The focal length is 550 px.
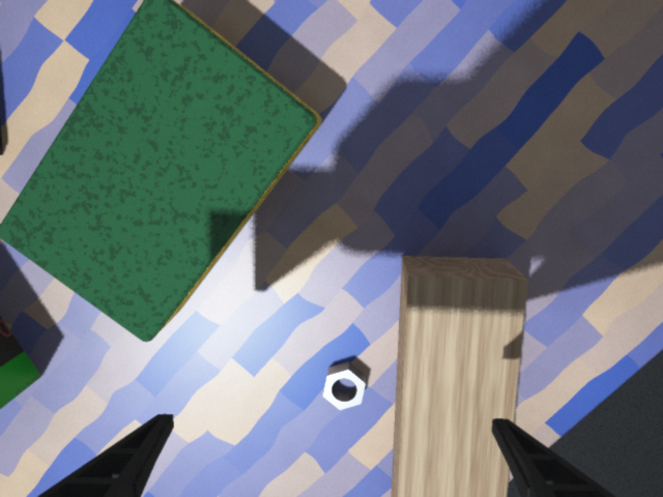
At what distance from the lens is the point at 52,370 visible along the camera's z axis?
9.60 inches

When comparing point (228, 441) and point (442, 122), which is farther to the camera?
point (228, 441)

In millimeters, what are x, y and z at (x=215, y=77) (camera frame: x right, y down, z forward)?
(-38, -56, 180)

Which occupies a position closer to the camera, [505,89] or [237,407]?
[505,89]

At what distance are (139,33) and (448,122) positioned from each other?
114 millimetres

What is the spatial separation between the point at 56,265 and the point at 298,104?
4.08 inches

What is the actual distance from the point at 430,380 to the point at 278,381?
7.1cm

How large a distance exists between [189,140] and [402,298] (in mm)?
98

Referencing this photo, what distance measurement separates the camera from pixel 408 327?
0.197 m

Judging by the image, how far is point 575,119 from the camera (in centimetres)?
20.9

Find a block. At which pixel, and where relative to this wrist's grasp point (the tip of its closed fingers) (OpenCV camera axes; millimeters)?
[456, 374], offset (45, -8, 29)

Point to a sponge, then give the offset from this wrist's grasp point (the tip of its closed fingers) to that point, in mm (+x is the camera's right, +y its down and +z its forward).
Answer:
[157,169], offset (-59, -81, 17)

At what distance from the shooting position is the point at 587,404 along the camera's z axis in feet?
0.769

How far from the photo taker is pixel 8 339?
237 millimetres

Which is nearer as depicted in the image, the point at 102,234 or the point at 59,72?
the point at 102,234

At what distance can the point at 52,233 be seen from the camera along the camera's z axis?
19.5 cm

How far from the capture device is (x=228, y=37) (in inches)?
8.24

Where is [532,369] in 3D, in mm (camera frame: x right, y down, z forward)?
(84, 51, 232)

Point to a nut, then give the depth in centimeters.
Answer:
(341, 397), 23.4 centimeters

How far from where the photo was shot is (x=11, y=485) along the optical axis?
0.847 feet
